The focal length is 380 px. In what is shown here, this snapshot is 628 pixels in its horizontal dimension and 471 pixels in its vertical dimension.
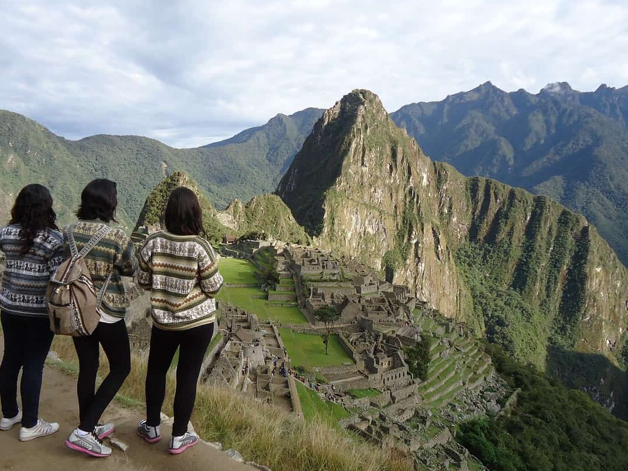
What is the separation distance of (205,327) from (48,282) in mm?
1523

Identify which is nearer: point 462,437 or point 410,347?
point 462,437

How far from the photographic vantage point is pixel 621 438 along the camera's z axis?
37.3 metres

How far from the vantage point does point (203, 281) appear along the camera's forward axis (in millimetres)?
3647

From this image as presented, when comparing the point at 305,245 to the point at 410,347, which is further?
the point at 305,245

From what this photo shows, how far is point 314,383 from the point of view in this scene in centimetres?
1976

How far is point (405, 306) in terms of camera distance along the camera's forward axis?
39482mm

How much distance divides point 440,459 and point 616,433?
31803 millimetres

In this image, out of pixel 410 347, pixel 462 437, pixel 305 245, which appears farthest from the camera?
pixel 305 245

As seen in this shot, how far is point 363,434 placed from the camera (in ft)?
49.8

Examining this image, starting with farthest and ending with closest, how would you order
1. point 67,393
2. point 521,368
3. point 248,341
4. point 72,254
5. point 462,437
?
1. point 521,368
2. point 462,437
3. point 248,341
4. point 67,393
5. point 72,254

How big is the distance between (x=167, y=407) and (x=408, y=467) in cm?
326

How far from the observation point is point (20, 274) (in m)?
3.69

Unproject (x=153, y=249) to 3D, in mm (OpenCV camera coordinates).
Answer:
(-1539, 136, 3602)

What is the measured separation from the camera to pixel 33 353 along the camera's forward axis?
3.81m

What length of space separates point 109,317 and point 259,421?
7.67ft

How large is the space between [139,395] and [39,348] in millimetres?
2057

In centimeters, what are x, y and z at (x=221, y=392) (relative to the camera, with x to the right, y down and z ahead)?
(-142, 242, 583)

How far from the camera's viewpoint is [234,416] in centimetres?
500

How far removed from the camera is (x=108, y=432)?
3.79m

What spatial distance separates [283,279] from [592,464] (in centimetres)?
2829

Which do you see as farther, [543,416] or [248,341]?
[543,416]

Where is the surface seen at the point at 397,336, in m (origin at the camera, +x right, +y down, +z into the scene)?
(6.30, 7.74, 29.28)
